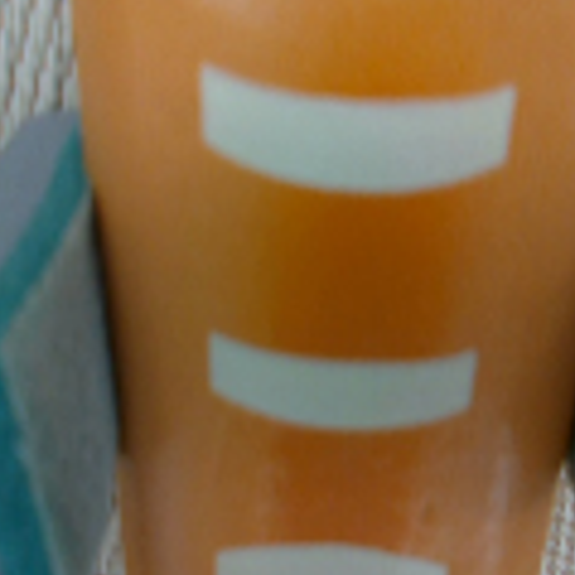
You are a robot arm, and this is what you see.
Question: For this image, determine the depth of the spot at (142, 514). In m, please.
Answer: Along the camera's viewing axis, the spot at (142, 514) is 0.078 m out.

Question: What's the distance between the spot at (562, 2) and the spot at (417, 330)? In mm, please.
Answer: A straight line from the spot at (562, 2) to the spot at (417, 330) would be 25 mm long.

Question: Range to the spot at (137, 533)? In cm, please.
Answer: The z-distance from the camera to the spot at (137, 533) is 8.0 cm.

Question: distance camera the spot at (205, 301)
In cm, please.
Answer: The depth of the spot at (205, 301) is 6.0 cm.

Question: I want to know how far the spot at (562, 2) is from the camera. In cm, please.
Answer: Looking through the camera, the spot at (562, 2) is about 5.1 cm away.

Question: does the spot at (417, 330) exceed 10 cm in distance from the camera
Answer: No

